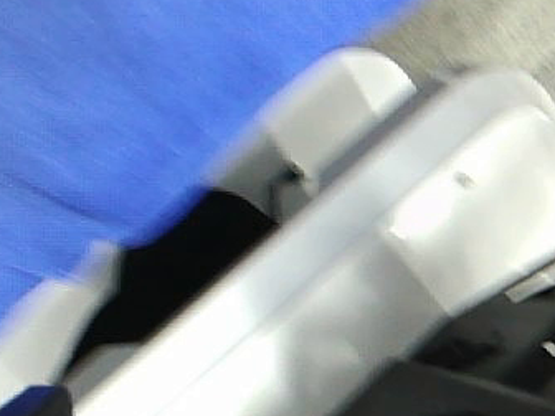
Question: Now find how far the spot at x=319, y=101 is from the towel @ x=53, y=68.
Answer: roughly 40.1 centimetres

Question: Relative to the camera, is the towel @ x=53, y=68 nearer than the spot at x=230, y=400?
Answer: yes

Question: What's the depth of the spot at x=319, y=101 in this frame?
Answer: roughly 59.9 centimetres

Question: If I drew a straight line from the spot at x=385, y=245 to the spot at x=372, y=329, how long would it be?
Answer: roughly 5.4 centimetres

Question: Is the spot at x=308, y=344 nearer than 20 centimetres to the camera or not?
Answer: no

